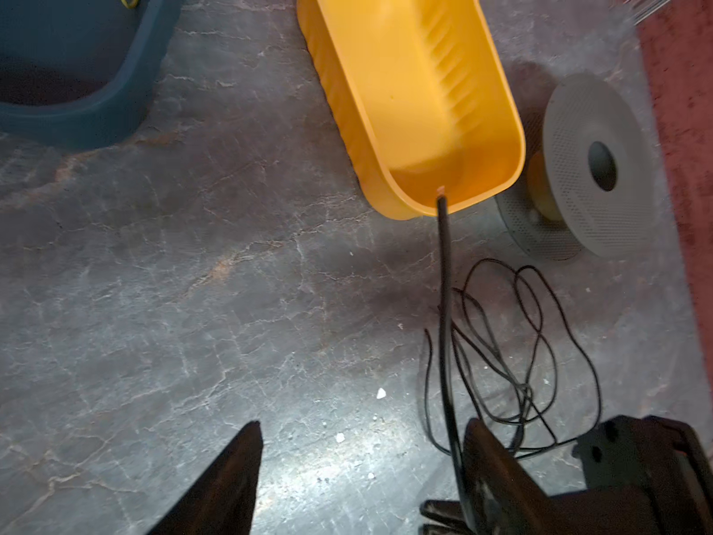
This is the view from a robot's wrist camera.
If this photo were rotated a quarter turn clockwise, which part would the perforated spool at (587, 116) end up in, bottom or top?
bottom

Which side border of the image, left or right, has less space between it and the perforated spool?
right

